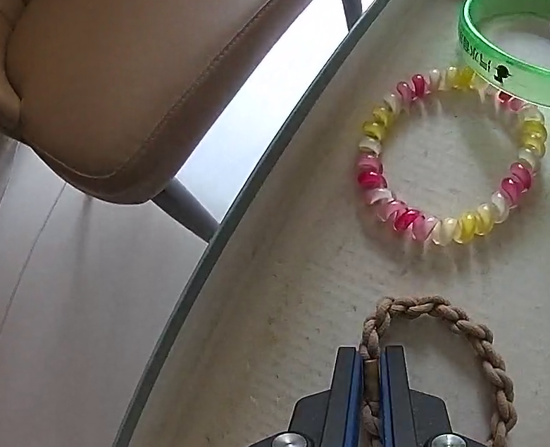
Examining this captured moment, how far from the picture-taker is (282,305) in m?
0.138

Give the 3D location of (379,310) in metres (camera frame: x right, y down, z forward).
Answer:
(0.031, 0.026, 0.126)

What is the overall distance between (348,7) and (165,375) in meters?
0.646

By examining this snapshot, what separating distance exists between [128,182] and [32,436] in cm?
76.5

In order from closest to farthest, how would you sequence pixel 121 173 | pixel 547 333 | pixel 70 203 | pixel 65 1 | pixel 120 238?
pixel 547 333 → pixel 121 173 → pixel 65 1 → pixel 120 238 → pixel 70 203

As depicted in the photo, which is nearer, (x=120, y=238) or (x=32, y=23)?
(x=32, y=23)

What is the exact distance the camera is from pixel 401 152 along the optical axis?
146 mm

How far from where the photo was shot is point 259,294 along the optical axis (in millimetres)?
138

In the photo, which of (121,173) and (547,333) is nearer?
(547,333)

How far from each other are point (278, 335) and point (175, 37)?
33.5cm

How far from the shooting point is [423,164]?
0.469 ft

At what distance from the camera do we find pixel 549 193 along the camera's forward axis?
0.127m

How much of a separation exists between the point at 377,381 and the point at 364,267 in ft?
0.120

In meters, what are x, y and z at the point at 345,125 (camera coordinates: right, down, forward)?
(0.023, -0.034, 0.145)

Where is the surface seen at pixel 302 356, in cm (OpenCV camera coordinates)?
(0.8, 4.1, 13.1)

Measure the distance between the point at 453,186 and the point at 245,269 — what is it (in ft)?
0.244

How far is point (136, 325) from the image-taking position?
2.568 feet

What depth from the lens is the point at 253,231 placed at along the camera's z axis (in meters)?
0.127

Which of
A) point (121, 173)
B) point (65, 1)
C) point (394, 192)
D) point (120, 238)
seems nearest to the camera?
point (394, 192)

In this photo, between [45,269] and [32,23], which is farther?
[45,269]

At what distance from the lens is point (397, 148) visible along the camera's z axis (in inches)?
5.79

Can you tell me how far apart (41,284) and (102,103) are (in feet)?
2.174

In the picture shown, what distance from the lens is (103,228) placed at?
0.869 m
